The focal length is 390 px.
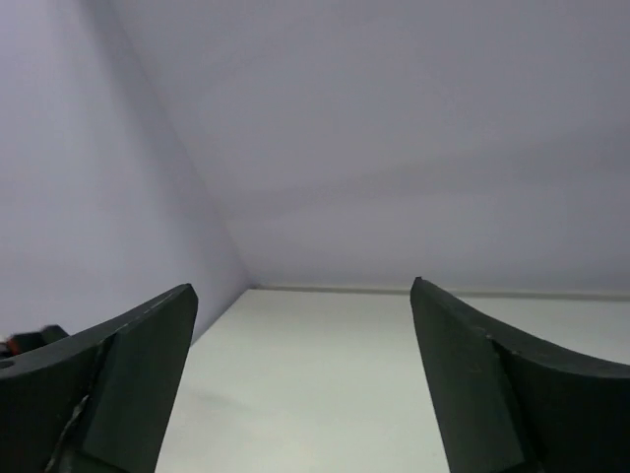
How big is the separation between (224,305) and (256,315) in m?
0.158

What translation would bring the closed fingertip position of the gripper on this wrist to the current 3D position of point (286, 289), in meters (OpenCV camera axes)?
(-0.078, 0.120, 0.948)

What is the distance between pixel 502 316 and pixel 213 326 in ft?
2.360

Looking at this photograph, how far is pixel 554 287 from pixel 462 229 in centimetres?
20.0

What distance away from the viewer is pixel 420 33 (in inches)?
23.64

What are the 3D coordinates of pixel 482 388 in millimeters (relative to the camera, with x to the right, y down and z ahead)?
(37, 33, 86)

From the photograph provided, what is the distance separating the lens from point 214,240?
1119 millimetres

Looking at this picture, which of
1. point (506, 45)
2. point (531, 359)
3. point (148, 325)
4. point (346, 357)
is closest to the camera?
point (531, 359)

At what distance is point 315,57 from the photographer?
703 mm

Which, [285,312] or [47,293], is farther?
[285,312]

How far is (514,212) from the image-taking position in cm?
68.6

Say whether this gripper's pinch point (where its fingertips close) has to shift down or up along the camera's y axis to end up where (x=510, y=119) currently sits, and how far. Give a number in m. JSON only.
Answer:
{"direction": "up", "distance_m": 0.208}

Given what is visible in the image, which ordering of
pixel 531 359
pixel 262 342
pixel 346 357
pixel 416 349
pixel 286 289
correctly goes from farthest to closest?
pixel 286 289 > pixel 262 342 > pixel 346 357 > pixel 416 349 > pixel 531 359

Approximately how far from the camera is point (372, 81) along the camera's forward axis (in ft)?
2.223

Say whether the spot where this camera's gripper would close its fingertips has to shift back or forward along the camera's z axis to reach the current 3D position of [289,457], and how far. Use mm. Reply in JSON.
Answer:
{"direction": "forward", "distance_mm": 462}

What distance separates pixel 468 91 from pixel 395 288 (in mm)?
460

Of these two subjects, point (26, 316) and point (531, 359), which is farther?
point (26, 316)

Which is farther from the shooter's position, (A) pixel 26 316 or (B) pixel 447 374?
(A) pixel 26 316

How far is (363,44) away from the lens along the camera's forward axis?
650 mm

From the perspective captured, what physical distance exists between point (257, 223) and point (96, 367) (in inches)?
37.31

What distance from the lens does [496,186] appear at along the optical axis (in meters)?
0.676

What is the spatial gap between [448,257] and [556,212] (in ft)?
0.713

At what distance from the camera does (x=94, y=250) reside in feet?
2.791

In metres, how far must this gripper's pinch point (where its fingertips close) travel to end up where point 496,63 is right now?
0.580

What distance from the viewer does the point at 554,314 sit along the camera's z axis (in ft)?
2.179

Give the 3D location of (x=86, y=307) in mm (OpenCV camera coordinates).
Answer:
(-497, 147, 831)

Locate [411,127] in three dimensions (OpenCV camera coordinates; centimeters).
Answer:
(16.9, -19.9, 68.9)
